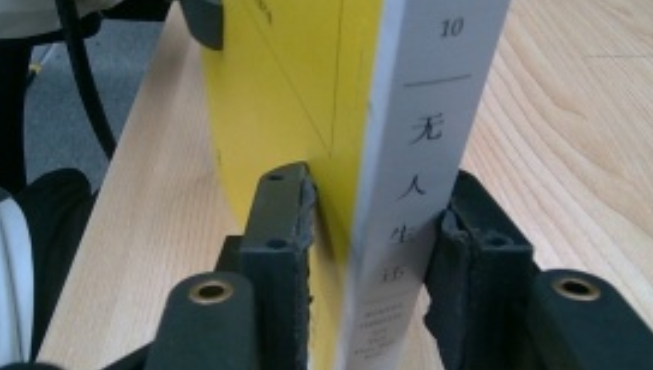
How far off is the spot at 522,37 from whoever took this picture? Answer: 14.3 inches
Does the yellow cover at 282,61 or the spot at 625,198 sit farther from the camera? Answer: The spot at 625,198
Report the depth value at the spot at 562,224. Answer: 9.3 inches
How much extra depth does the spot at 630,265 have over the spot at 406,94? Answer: 6.1 inches
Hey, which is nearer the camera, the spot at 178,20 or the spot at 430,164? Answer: The spot at 430,164
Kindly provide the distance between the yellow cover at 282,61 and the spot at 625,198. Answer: 8.5 inches
